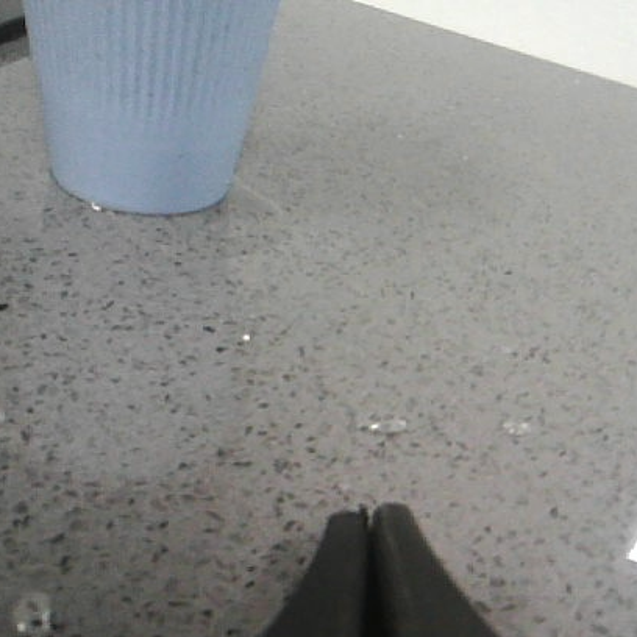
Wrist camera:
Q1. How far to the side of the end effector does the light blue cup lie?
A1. Left by 59 mm.

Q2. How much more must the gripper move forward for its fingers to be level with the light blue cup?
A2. 118 mm.

